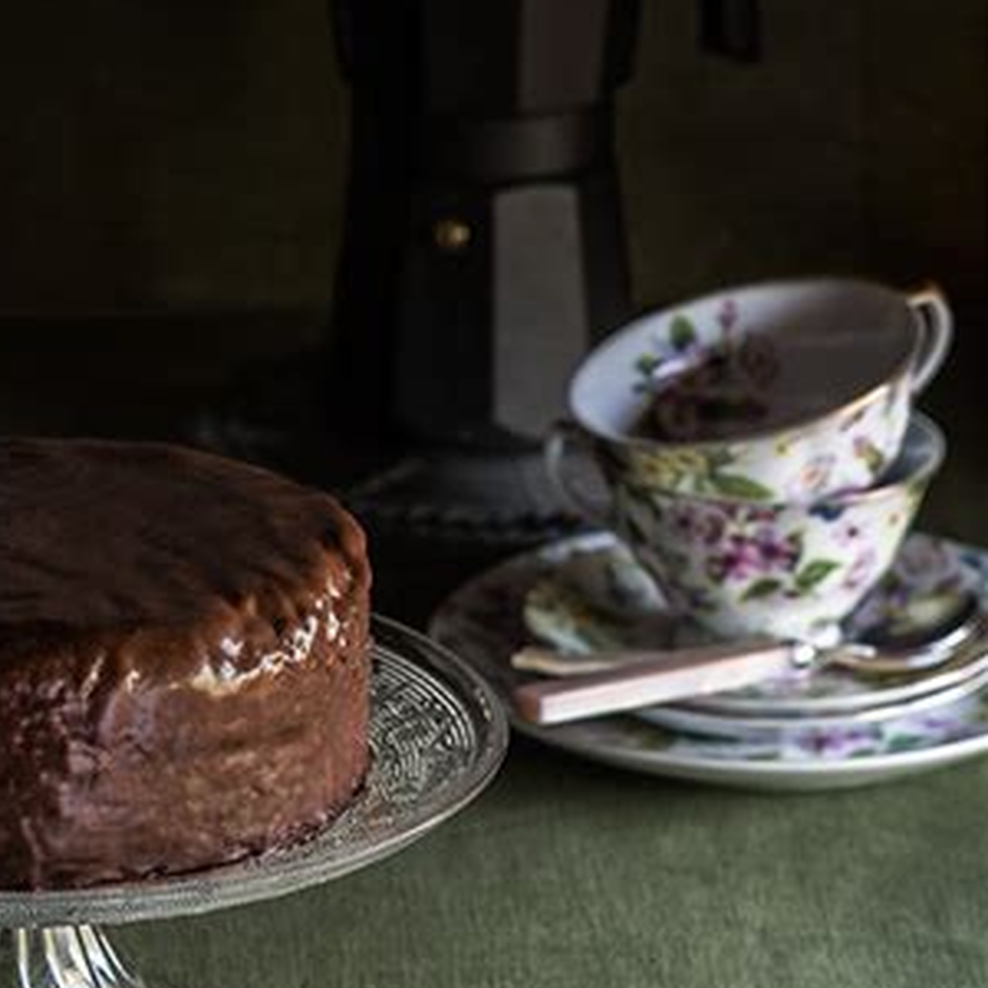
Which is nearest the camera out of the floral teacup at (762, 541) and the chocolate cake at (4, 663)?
The chocolate cake.
